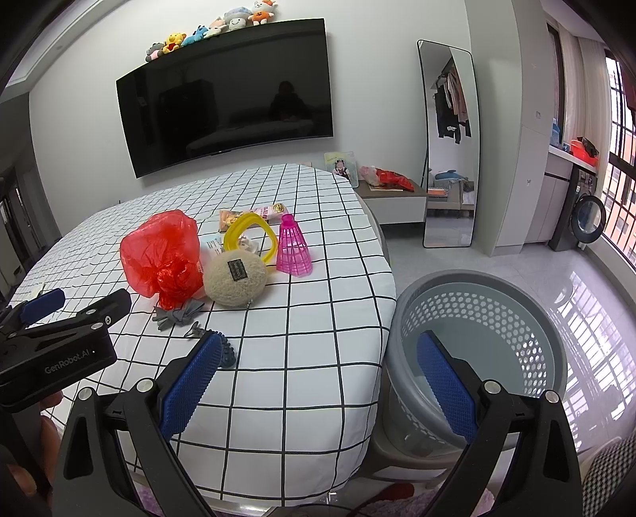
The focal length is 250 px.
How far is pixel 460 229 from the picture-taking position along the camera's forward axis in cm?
151.2

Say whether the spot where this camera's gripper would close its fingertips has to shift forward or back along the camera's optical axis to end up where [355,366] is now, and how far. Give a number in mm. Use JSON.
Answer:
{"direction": "forward", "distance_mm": 69}

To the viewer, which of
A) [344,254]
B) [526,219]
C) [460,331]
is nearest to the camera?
[344,254]

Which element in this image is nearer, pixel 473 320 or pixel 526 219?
pixel 473 320

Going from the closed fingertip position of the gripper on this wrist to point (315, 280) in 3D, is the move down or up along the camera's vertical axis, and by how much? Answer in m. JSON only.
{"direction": "up", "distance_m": 0.026}

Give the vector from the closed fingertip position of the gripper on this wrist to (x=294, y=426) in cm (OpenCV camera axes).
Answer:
(-2.0, 8.1, 3.0)

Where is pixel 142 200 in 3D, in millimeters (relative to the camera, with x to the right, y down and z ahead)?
(-646, -258, 697)

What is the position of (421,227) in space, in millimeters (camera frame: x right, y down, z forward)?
(761, -324, 1691)

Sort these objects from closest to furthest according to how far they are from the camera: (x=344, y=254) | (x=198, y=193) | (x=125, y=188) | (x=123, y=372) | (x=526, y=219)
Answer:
(x=123, y=372) → (x=344, y=254) → (x=198, y=193) → (x=526, y=219) → (x=125, y=188)

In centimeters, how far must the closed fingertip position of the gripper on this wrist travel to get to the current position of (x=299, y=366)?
8.9

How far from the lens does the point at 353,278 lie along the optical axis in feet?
0.942

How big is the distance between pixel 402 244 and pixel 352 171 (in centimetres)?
59.5

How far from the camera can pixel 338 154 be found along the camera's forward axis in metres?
1.406

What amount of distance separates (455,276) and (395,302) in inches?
5.16

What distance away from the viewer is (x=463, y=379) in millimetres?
70

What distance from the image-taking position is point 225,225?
39.8 centimetres

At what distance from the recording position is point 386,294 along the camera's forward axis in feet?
0.864

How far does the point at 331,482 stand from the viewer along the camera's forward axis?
0.136 m

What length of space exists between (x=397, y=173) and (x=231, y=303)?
1.481 metres

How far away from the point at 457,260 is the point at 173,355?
1632 millimetres

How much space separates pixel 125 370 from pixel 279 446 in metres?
0.196

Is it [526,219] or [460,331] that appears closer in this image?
[460,331]

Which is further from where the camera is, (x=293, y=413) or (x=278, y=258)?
(x=278, y=258)

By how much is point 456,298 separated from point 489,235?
4.877ft

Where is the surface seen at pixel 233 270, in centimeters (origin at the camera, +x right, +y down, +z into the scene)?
(-9.0, -0.1, 24.7)

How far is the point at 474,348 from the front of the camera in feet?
1.178

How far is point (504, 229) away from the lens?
130.1 centimetres
